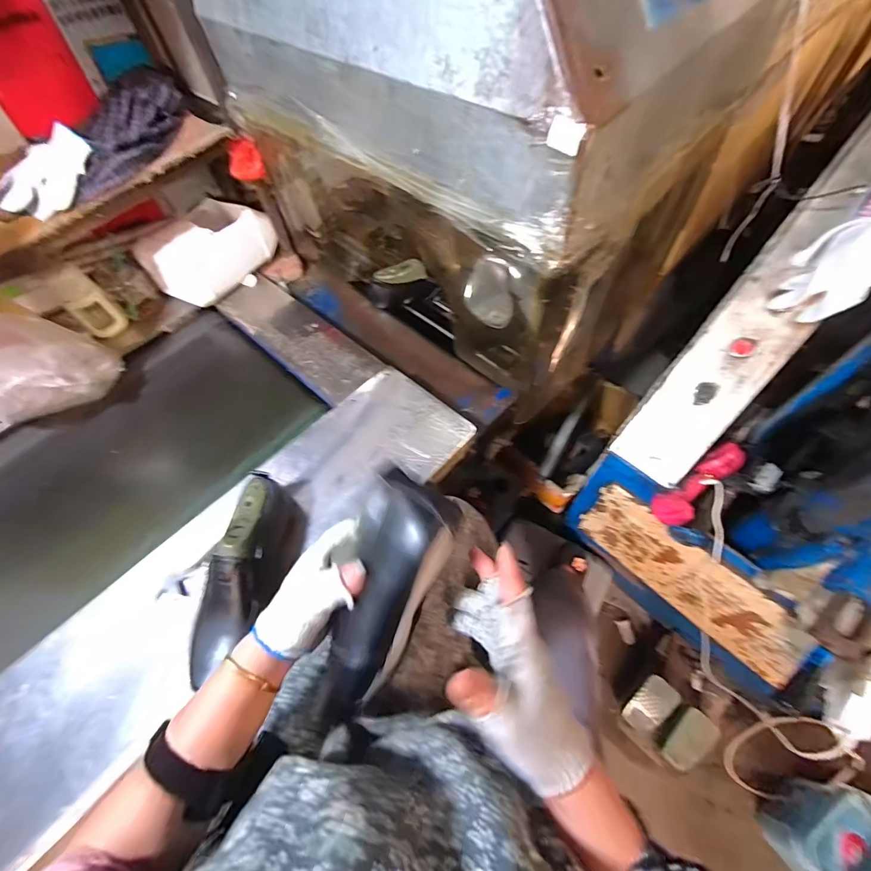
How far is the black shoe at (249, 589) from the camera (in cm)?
57.0
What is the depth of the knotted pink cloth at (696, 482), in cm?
75.0
